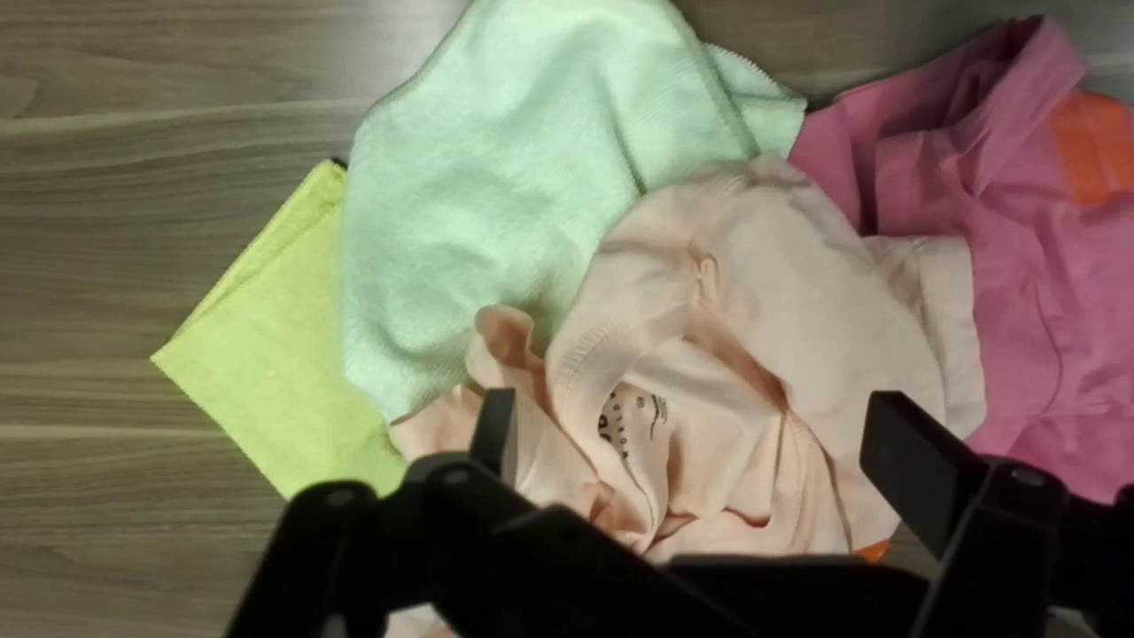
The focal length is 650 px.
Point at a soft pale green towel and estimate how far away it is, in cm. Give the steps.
Pixel: (572, 103)
Edges: (344, 301), (690, 30)
Apparent size = sqrt((690 - 344)**2 + (301 - 30)**2) = 439 px
Actual size ~ 18.9 cm
Distance from the camera = focal length * actual size / apparent size = 650 * 18.9 / 439 = 28.0 cm
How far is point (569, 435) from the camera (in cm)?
26.5
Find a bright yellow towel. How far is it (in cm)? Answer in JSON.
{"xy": [250, 357], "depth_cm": 35.0}
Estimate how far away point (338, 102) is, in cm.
31.6
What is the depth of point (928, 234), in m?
0.278
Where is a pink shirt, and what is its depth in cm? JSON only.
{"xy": [967, 149], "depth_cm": 26.3}
